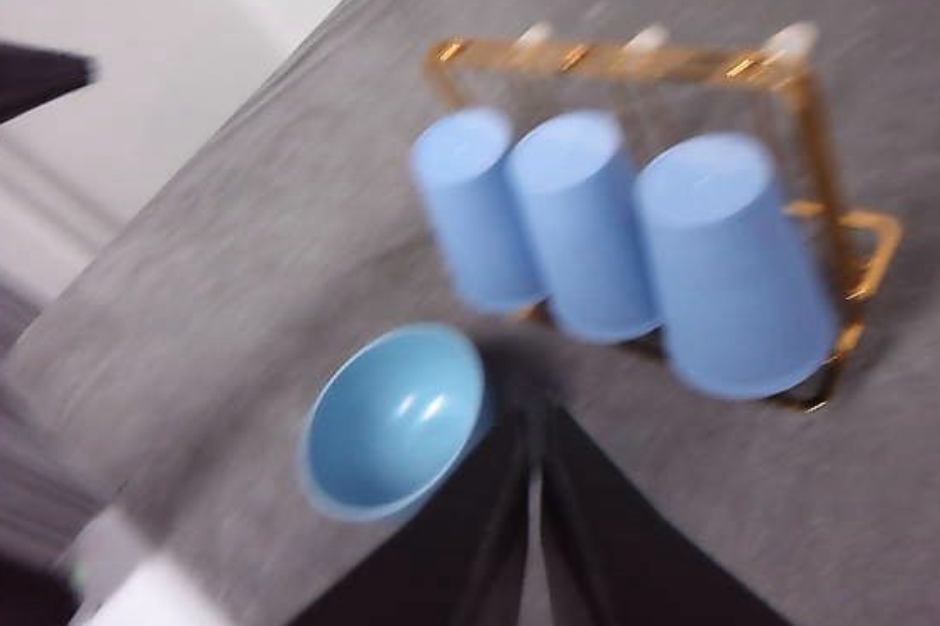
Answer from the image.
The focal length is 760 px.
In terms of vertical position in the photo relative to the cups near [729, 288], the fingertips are further down.
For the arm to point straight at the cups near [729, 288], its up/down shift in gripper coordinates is 61 millimetres down.
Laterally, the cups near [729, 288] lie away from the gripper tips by 83 millimetres right.
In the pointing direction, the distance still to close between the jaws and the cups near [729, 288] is 191 millimetres.
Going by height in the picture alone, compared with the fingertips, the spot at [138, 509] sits lower.
